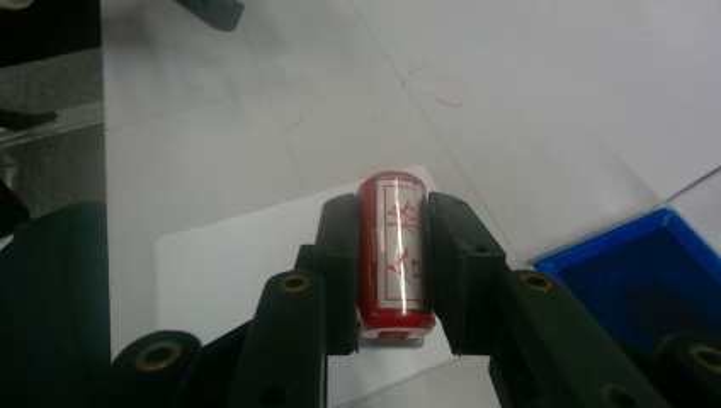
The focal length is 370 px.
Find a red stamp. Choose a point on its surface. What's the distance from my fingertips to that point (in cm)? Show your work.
Where the fingertips would meet: pixel (389, 225), depth ≈ 11.2 cm
Red stamp: pixel (393, 255), depth ≈ 9.1 cm
Forward = object depth - fingertip depth = 9.1 - 11.2 = -2.1 cm
Right of the fingertips ≈ -0.1 cm
Down from the fingertips ≈ 0.6 cm
Straight-line distance = √(forward² + right² + down²) = √((-2.1)² + (-0.1)² + 0.6²) = 2.2 cm
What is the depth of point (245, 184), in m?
0.215
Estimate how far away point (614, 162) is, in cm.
22.4
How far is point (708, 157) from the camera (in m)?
0.227
